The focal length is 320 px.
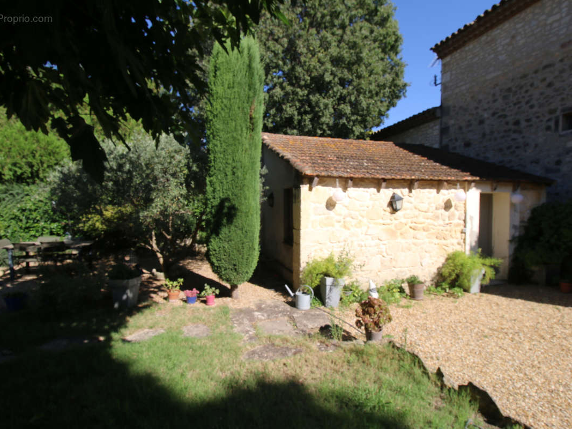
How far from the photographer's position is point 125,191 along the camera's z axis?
6465mm

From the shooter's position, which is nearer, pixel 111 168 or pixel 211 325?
pixel 211 325

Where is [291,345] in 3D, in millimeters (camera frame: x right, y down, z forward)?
(83, 1842, 4432)

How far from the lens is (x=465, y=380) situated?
12.2 ft

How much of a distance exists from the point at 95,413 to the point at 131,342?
1631 mm

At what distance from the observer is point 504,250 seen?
27.3 feet

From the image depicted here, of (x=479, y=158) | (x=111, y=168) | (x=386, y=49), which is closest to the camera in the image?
(x=111, y=168)

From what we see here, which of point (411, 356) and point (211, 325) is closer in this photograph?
point (411, 356)

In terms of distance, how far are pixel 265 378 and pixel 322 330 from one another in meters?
1.67

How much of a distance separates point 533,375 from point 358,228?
154 inches

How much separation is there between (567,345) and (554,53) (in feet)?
24.0

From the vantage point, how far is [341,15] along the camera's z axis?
14.7 meters

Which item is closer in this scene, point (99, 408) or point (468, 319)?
point (99, 408)

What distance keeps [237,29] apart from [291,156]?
480 centimetres

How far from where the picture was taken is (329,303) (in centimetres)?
640

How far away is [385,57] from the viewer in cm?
1628

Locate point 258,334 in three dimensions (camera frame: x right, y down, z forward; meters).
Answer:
(-0.43, 1.84, 4.83)

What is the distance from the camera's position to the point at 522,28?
8764mm

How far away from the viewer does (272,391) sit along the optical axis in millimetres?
3221

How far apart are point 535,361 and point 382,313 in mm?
2003

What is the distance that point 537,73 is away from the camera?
8.48 metres

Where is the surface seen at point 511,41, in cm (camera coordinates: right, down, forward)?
(641, -493, 907)

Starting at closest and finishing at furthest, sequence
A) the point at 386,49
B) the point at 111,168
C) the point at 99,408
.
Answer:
1. the point at 99,408
2. the point at 111,168
3. the point at 386,49
